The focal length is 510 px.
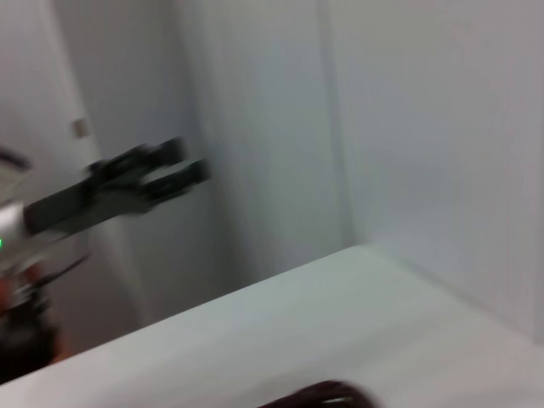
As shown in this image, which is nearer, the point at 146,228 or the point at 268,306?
the point at 268,306

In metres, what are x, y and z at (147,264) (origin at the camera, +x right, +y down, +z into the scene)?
(-0.370, 0.169, 1.467)

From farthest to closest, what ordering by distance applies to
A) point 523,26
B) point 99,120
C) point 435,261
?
point 99,120
point 435,261
point 523,26

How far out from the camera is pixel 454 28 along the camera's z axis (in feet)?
1.678

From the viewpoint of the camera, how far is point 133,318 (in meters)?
1.522

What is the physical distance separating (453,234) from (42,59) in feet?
3.417

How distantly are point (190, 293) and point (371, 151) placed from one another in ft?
3.276

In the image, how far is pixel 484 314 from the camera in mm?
597

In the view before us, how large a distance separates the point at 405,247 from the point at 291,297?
0.575ft

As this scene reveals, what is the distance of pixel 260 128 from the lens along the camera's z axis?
107.4cm

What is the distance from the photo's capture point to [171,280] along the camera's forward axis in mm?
1521

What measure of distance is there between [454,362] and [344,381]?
0.115 meters

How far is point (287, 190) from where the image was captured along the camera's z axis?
40.95 inches

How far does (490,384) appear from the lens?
0.498 meters

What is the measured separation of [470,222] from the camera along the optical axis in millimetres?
575

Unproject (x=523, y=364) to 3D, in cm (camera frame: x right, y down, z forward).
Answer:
(24.2, 15.7, 51.3)

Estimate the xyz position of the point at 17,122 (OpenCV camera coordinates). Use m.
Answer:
(-0.620, -0.197, 1.239)

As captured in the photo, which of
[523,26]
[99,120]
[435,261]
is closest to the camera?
[523,26]

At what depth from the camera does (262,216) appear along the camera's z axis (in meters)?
1.238

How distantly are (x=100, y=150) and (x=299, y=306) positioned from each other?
2.643 feet

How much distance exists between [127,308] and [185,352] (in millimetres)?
891

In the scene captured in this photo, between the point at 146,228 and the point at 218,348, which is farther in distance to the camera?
the point at 146,228
